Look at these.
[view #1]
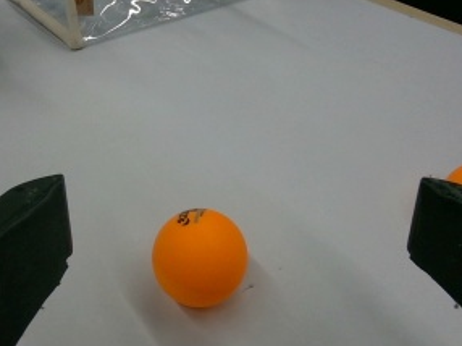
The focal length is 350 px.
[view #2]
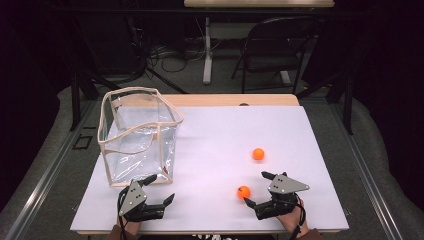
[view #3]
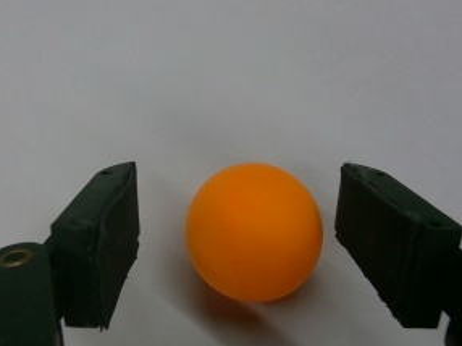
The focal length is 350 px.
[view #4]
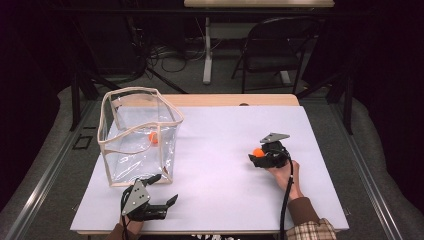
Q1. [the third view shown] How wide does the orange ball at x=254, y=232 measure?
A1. about 3.7cm

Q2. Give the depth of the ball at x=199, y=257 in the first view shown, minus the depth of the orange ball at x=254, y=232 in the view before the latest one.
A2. 4.5cm

